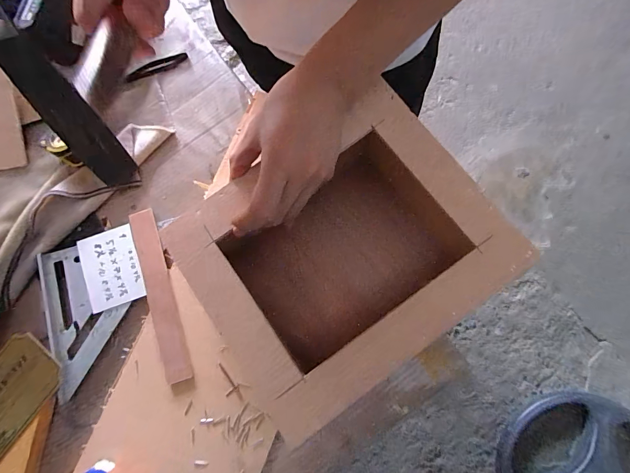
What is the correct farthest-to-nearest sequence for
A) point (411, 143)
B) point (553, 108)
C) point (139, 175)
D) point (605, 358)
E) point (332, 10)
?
point (553, 108)
point (605, 358)
point (139, 175)
point (332, 10)
point (411, 143)

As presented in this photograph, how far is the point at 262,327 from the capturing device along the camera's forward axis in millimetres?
286

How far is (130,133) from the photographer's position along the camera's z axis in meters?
0.46

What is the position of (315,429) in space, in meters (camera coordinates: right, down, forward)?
(0.001, 0.151, 0.265)

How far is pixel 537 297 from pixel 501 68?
0.84 m

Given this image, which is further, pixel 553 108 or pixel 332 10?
pixel 553 108

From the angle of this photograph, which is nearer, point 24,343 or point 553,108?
point 24,343

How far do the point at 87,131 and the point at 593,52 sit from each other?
1.68 metres

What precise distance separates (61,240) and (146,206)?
0.11 metres

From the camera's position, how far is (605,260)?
1.16m

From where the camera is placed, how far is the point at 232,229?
0.30 metres

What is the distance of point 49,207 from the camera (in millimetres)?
438

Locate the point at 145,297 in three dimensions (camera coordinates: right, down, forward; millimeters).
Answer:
(-210, 76, 420)

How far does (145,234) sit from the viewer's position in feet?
1.43

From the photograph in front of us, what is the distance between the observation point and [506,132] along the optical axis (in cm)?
121.8

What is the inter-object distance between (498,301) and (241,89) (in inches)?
41.16

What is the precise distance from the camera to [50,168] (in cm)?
46.5

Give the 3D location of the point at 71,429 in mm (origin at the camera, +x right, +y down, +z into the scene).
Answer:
(-290, 230, 405)

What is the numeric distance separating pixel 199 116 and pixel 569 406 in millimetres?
1290

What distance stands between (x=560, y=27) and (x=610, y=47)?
0.629ft

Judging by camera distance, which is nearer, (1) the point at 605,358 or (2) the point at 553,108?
(1) the point at 605,358

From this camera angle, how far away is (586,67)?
1260mm

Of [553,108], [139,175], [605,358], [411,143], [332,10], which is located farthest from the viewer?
[553,108]
